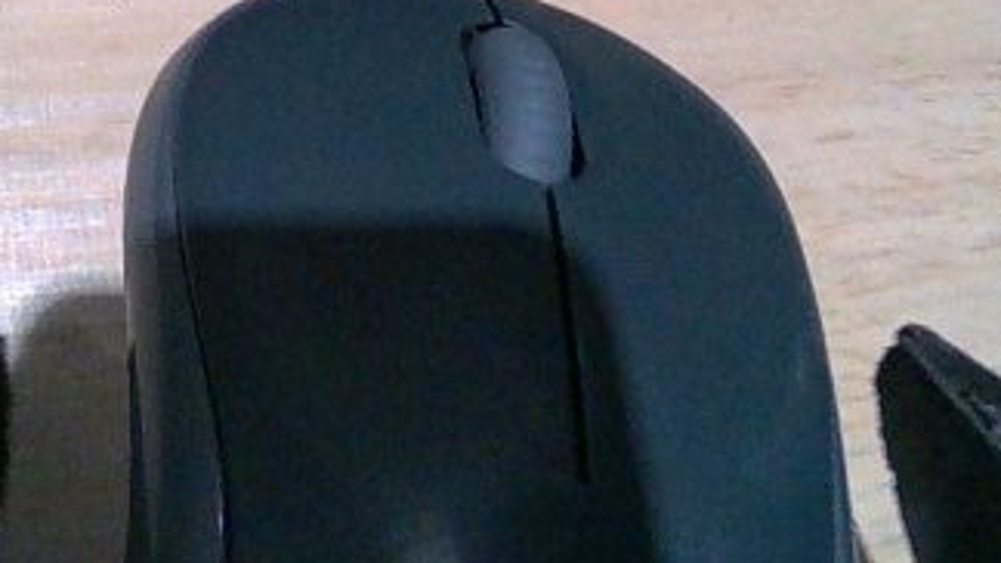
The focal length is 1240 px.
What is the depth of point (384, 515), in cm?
8.2
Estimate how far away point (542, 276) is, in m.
0.092
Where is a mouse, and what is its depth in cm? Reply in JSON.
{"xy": [492, 552], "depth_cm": 8.2}
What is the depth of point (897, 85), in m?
0.147
